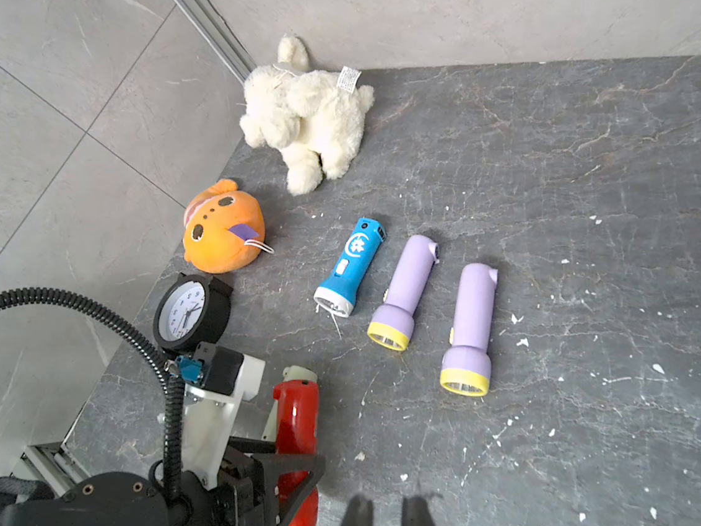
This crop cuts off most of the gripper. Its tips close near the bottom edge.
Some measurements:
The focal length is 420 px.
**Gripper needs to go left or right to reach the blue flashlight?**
Left

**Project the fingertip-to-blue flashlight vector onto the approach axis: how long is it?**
About 14 inches

